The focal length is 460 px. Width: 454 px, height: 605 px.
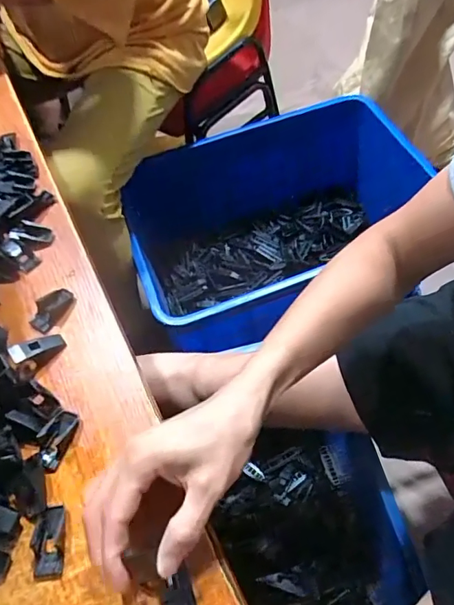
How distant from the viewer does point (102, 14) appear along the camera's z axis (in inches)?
26.51

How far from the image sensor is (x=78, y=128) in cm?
68.3

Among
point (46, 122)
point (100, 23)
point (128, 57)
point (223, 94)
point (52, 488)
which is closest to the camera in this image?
point (52, 488)

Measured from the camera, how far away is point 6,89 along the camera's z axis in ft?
1.969

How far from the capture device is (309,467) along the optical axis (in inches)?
31.16

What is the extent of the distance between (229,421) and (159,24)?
0.729 meters

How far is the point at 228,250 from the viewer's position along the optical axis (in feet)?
3.466

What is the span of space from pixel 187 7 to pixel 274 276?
1.677ft

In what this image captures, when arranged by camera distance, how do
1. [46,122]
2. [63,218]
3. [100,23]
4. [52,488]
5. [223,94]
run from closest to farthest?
[52,488] → [63,218] → [100,23] → [223,94] → [46,122]

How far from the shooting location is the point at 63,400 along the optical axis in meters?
0.365

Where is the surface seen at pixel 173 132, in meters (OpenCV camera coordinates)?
(-0.110, -0.358, 0.979)

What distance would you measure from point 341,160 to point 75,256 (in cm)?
84.9

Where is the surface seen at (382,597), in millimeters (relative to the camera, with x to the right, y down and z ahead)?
(244, 462, 686)

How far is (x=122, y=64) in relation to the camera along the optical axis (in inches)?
29.84

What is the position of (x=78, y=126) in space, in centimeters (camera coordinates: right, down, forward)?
(-21.4, -25.4, 68.3)

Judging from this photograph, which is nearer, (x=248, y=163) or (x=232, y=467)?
(x=232, y=467)

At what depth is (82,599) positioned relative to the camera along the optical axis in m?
0.290

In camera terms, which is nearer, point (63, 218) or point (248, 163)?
point (63, 218)

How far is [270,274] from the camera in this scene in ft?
3.212

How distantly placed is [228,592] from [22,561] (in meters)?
0.137

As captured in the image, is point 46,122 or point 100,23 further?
point 46,122

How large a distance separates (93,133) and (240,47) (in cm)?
46.6

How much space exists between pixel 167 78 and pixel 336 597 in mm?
895
